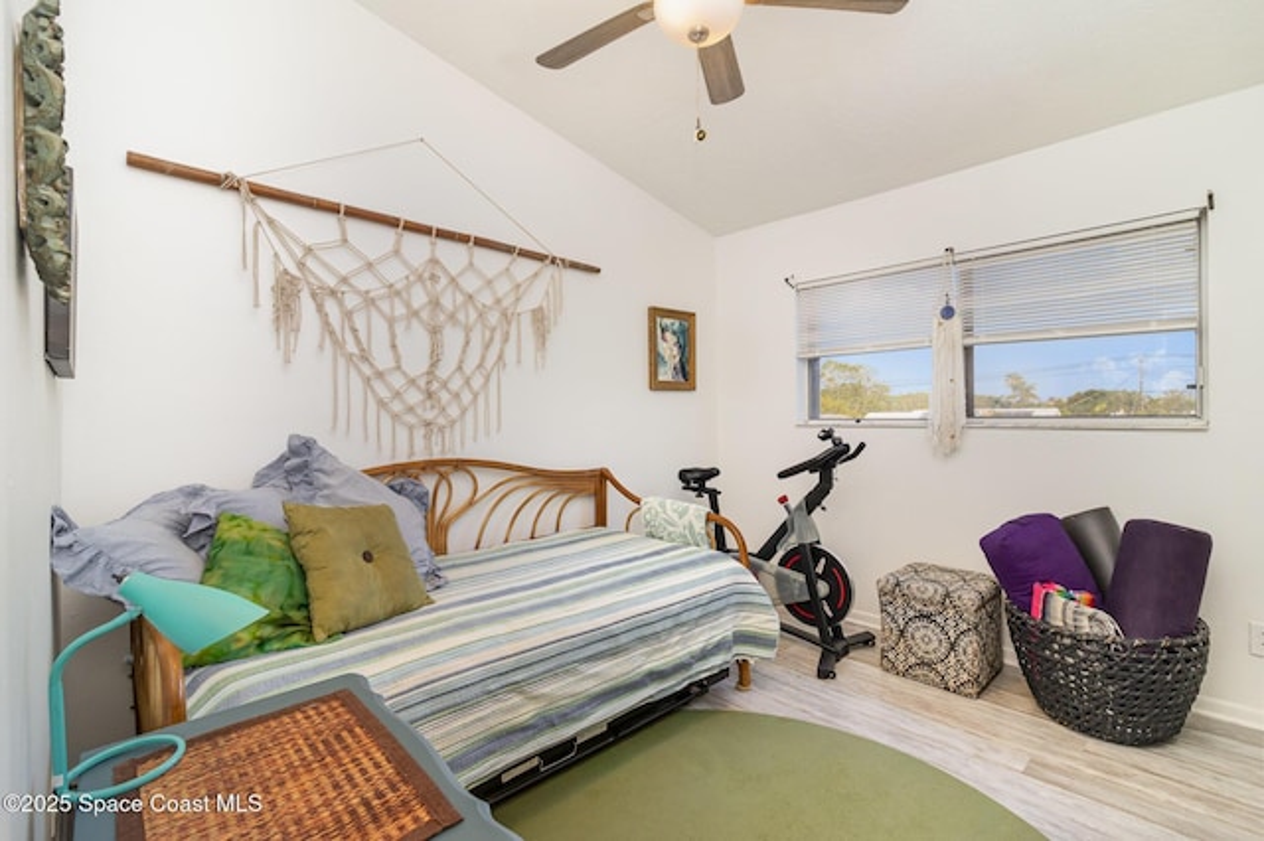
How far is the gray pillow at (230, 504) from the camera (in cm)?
185.4
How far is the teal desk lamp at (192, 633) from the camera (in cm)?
71.8
